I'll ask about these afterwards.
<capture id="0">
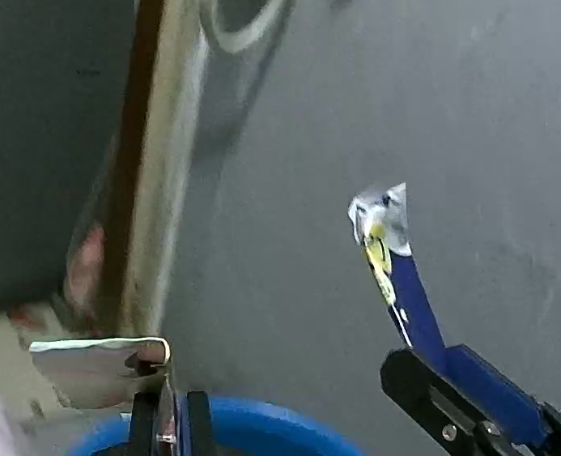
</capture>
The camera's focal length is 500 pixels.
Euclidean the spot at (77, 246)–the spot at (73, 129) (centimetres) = 29
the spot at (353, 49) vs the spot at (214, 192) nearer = spot at (353, 49)
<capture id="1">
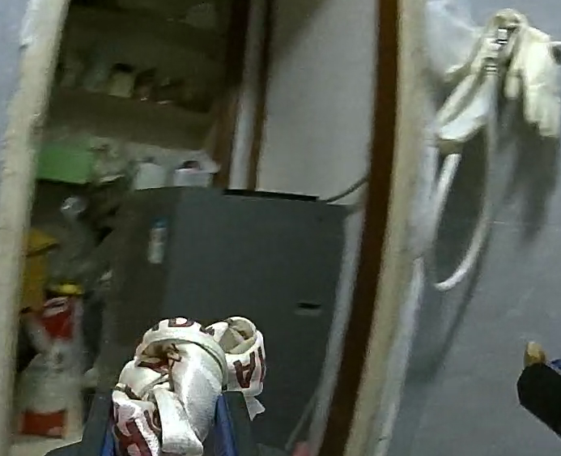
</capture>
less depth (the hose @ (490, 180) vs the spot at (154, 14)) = hose @ (490, 180)
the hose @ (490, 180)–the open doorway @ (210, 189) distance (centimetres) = 61
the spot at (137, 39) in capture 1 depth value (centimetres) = 195
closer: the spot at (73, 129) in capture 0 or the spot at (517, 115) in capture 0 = spot at (517, 115) in capture 0
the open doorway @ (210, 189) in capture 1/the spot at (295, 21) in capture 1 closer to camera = open doorway @ (210, 189) in capture 1
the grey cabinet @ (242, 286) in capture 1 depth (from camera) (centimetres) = 118
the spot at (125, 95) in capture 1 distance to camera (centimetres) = 192
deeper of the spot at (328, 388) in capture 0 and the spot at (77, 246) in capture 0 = spot at (77, 246) in capture 0
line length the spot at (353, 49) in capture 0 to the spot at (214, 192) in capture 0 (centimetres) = 37
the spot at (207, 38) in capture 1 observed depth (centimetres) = 207
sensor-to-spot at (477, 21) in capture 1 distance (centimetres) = 98
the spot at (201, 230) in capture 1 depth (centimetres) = 112
